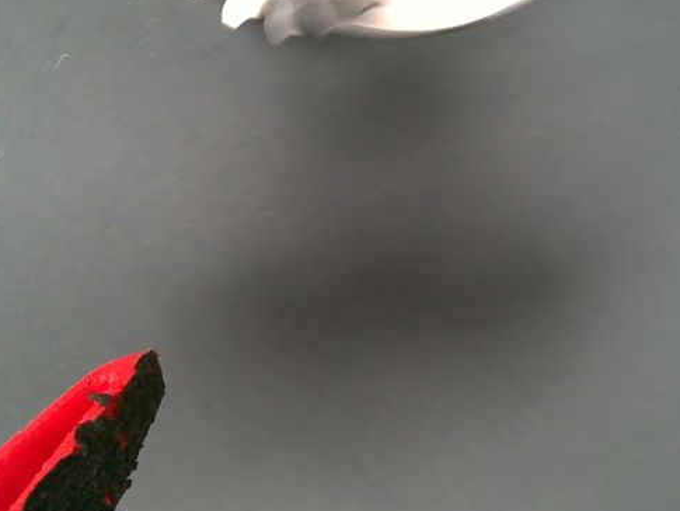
Depth-wise, the point at (154, 309) or the point at (637, 449): which comes first?
A: the point at (637, 449)
B: the point at (154, 309)
B: the point at (154, 309)
Let me check the distance from the point at (523, 348) to the point at (160, 510).
A: 11.6 inches
B: 5.9 inches
B: 5.9 inches
How far is the point at (588, 469) located from the point at (637, 449)?
A: 2.1 inches
B: 0.9 inches
C: 1.4 inches
B: 0.9 inches
Which one is closer up, the point at (651, 187) or the point at (588, 469)?
A: the point at (588, 469)
B: the point at (651, 187)
B: the point at (651, 187)
Estimate depth: the point at (171, 438).
A: 16.0 inches
B: 4.0 inches
C: 8.0 inches
D: 2.0 inches
C: 8.0 inches
Can you tell how far the point at (523, 348) is from the camera?
A: 13.3 inches
B: 8.0 inches
C: 36.4 inches
D: 22.0 inches
B: 8.0 inches
How far into the scene is the point at (160, 510), counting from the camera?
A: 5.9 inches
B: 8.4 inches
B: 8.4 inches
